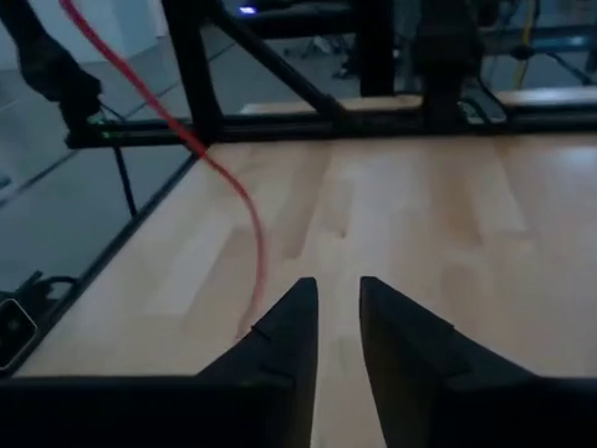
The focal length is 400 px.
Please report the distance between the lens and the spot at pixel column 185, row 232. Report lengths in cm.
45.8 centimeters.
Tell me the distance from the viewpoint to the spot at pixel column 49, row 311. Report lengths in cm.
35.5 centimeters.
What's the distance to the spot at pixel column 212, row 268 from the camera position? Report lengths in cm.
39.9 centimeters.
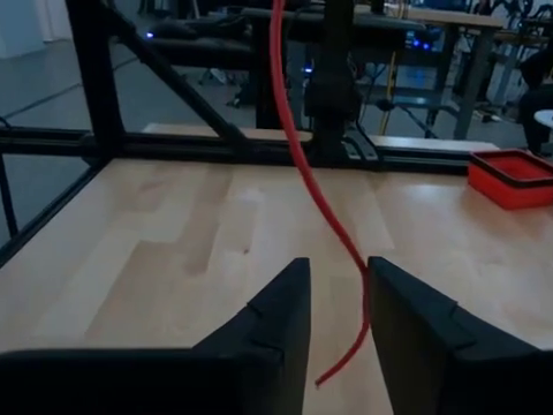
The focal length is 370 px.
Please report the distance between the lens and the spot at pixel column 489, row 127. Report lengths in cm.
351.3 centimeters.
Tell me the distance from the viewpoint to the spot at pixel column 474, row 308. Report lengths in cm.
36.0 centimeters.
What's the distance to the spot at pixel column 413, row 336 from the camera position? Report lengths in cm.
7.0 centimeters.
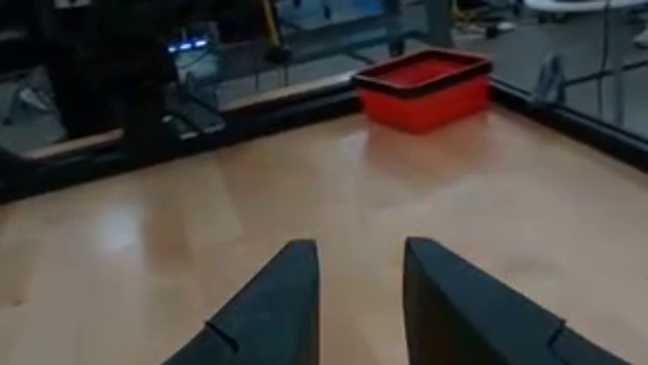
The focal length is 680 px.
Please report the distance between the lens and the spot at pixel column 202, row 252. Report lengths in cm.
53.1 centimeters.
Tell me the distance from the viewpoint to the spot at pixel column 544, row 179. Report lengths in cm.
54.6 centimeters.
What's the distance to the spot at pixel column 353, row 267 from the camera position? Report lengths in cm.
47.3 centimeters.
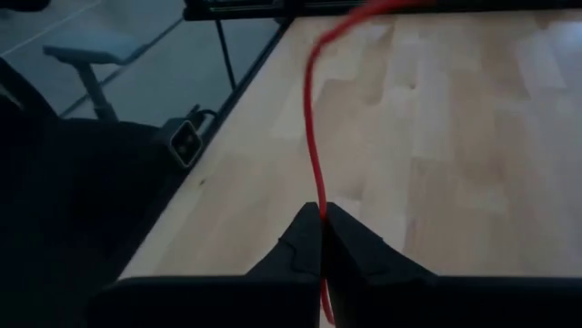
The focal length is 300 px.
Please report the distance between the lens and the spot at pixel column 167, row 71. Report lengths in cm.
217.0 centimeters.
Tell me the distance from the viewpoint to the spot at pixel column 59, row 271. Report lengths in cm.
43.9 centimeters.
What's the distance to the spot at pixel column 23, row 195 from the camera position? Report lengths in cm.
54.2 centimeters.
